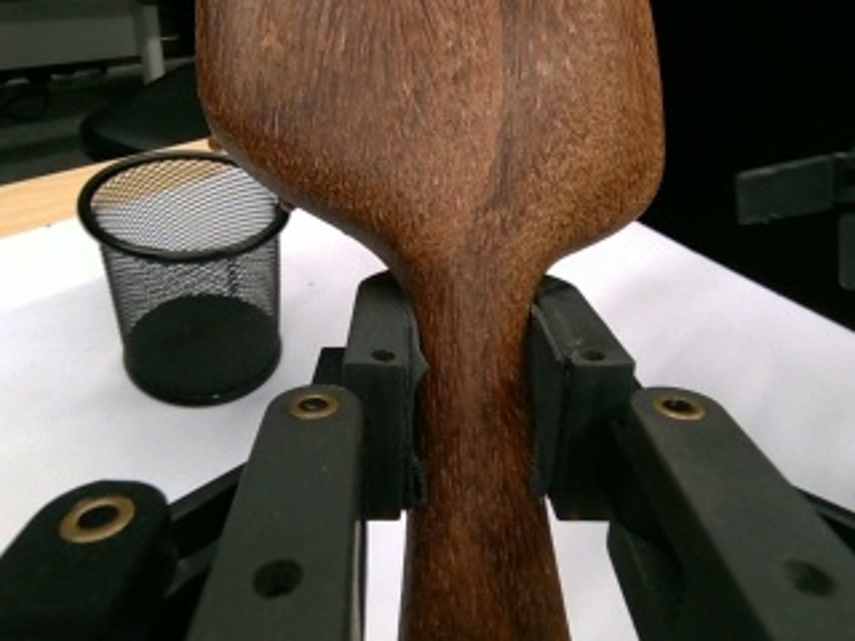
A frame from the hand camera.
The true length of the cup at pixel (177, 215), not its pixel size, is 12.7 cm.
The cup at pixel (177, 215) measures 7.5 cm across.
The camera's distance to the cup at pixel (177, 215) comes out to 28.8 cm.
